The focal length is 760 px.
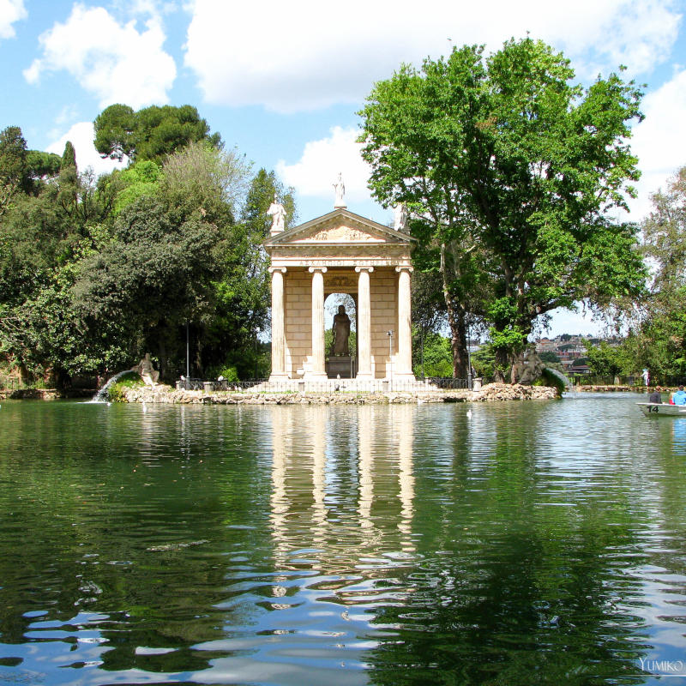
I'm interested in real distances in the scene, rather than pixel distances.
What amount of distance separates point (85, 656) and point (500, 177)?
153ft

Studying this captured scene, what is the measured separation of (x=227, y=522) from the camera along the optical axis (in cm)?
1048

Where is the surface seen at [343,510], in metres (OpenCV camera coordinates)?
(0.01, 2.46, 11.15)

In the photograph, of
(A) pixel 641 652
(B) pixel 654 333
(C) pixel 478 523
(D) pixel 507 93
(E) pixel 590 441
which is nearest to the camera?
(A) pixel 641 652

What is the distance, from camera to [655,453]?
17.9 m

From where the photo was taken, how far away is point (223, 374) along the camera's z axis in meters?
61.0

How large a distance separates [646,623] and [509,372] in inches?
1843

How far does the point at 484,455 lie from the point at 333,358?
4369 cm

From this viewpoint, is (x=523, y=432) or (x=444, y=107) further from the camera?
(x=444, y=107)

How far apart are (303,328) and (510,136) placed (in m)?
23.8

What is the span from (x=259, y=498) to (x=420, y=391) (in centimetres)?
3841

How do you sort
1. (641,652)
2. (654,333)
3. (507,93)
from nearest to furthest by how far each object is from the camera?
(641,652)
(507,93)
(654,333)

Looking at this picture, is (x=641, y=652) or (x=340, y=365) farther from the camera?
(x=340, y=365)

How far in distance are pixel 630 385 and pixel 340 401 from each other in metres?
42.5

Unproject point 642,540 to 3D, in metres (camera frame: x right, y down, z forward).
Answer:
(3.66, 2.41, 9.29)

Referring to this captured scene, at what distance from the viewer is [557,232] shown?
148ft

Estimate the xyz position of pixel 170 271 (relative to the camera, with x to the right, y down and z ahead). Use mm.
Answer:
(-11691, -4845, 51469)

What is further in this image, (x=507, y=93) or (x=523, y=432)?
(x=507, y=93)

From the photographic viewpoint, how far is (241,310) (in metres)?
68.2

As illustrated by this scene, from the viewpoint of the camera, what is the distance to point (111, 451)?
1942cm

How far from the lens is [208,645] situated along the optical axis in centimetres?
598

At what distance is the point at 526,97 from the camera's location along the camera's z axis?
47531mm

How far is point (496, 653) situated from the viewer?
5.76m
